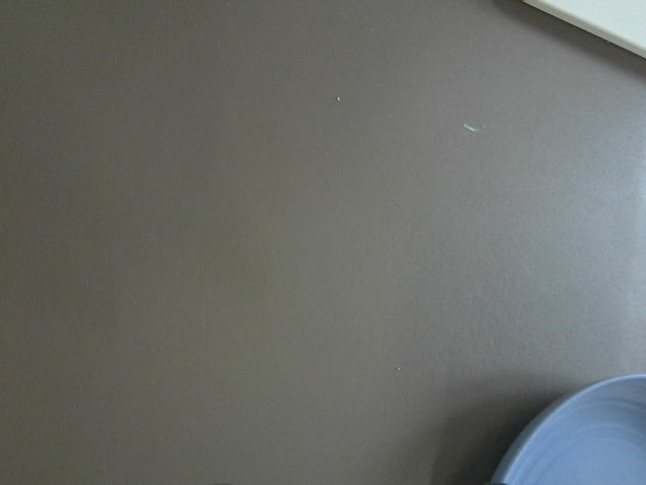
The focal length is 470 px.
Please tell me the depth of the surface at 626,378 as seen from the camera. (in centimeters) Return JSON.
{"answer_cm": 28}
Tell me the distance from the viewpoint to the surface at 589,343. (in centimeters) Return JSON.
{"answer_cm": 31}
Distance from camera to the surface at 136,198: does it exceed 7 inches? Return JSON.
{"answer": true}
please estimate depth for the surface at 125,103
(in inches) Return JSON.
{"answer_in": 9}
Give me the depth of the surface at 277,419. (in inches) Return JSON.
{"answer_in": 10}
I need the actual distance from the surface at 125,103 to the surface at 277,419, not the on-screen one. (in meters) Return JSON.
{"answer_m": 0.18}
